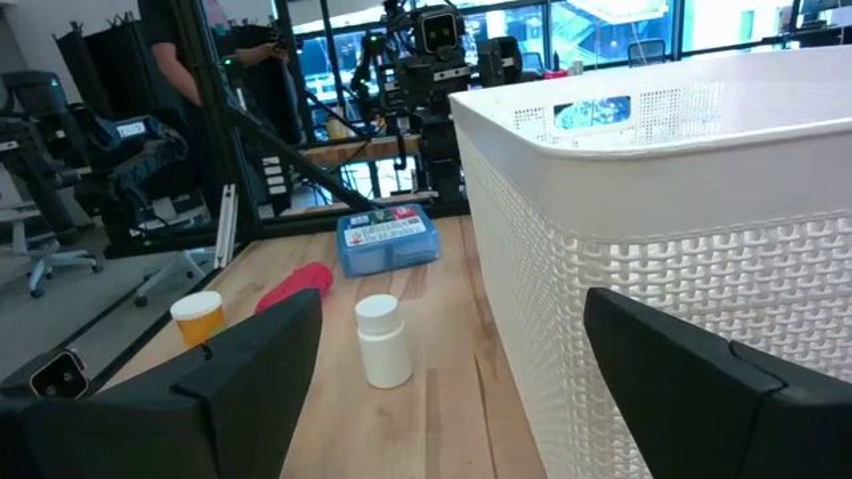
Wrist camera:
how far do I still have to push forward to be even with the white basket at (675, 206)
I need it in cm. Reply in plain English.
1.6 cm along the approach axis.
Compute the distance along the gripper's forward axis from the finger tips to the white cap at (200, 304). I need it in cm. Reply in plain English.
Approx. 27.5 cm.
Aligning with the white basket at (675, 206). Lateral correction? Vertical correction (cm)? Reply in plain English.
It needs 5.8 cm right and 2.3 cm up.
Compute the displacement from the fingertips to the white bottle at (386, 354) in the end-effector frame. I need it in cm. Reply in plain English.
Should be 4.1 cm left, 15.9 cm down and 20.5 cm forward.
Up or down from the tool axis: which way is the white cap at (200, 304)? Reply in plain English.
For pointing at the white cap at (200, 304), the required vertical shift in the gripper's own frame is down.
